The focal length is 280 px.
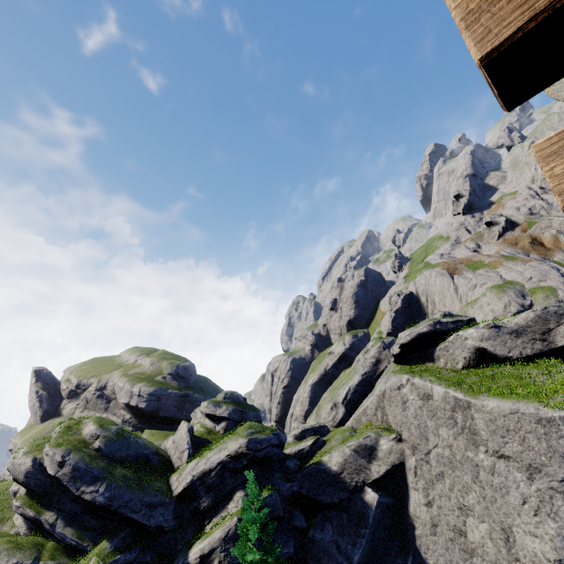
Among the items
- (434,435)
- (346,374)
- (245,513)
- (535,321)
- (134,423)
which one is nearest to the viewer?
(245,513)

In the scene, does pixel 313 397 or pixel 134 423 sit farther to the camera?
pixel 313 397

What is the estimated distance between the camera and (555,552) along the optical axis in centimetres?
1694

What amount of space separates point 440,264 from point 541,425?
46630 mm

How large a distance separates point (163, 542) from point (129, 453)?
9165mm

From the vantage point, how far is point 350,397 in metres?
42.6

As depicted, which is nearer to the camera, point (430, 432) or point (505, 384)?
point (505, 384)

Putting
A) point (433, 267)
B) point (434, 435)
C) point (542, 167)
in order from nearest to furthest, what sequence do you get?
point (542, 167)
point (434, 435)
point (433, 267)

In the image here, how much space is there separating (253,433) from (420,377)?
18.0 m

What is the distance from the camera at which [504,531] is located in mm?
19422

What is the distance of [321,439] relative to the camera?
115ft

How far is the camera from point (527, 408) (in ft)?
62.0

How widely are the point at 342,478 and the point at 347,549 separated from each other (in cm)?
554

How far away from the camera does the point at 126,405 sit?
52156 mm

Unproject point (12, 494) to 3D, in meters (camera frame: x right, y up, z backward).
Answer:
(-27.92, -22.07, -29.25)

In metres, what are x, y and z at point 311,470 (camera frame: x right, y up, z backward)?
(3.14, -19.99, -29.97)

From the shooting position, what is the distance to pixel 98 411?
54.8m

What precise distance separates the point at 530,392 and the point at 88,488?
38.0 meters

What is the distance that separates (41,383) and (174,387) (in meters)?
29.8

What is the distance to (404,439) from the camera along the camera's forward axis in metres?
29.3

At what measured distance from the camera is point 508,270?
47844mm

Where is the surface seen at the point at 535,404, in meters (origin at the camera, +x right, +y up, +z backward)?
(16.99, -8.18, -18.91)
